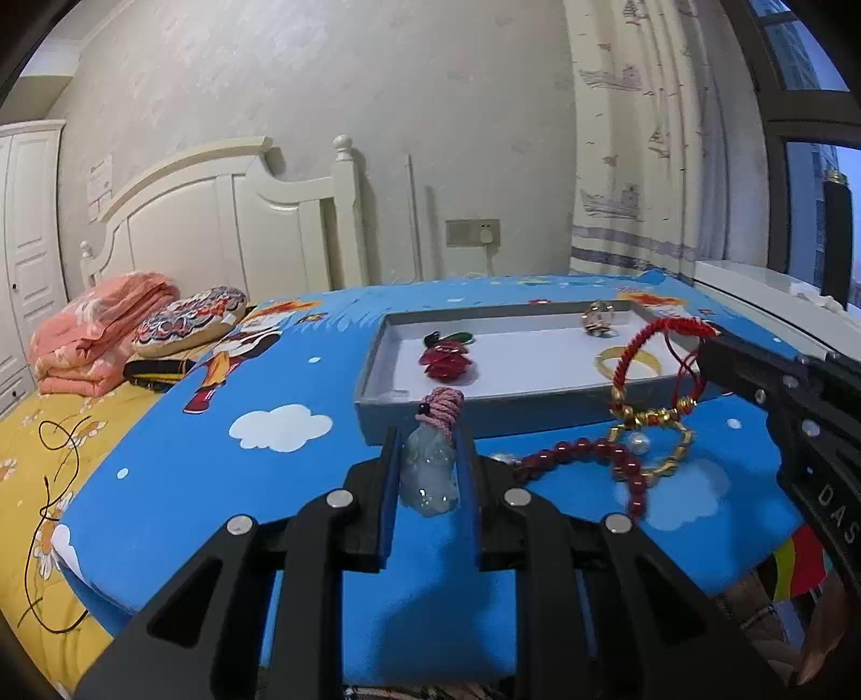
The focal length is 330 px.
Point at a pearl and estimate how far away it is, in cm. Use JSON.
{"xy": [638, 443], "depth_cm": 16.6}
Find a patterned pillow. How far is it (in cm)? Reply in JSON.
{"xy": [192, 322], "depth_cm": 65.6}
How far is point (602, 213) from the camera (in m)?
0.69
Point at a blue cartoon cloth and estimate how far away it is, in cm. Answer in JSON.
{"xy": [258, 431], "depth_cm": 22.5}
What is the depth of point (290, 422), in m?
0.23
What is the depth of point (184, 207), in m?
0.90
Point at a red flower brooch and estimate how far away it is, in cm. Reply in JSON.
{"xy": [446, 361], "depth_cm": 26.2}
